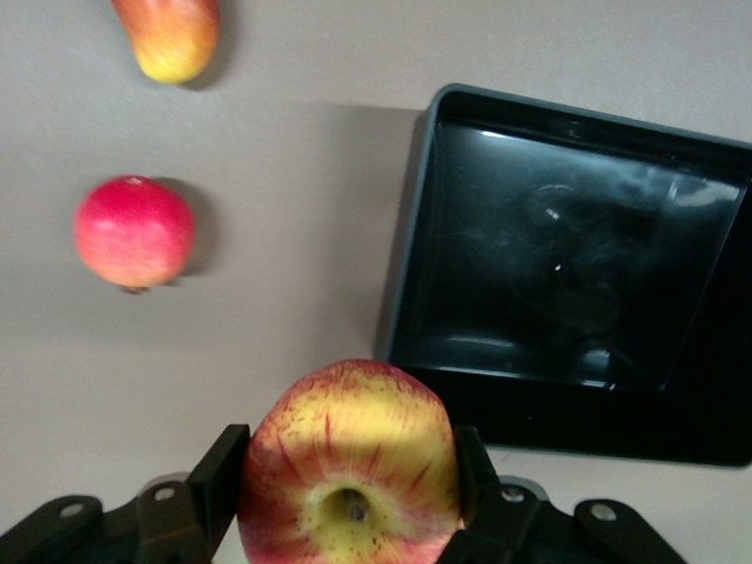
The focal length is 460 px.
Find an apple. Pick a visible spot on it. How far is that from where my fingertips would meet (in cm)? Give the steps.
Where the fingertips would meet: pixel (351, 459), depth ~ 16.4 cm
Apple: pixel (350, 481), depth ~ 12.4 cm
Ahead = object depth - fingertip depth = 12.4 - 16.4 = -4.0 cm
Right of the fingertips ~ 0.2 cm
Down from the fingertips ~ -0.9 cm
Distance = sqrt(ahead**2 + right**2 + down**2) = sqrt((-4.0)**2 + 0.2**2 + (-0.9)**2) = 4.1 cm
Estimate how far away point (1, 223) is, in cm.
35.6
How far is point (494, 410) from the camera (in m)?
0.386
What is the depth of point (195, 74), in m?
0.311
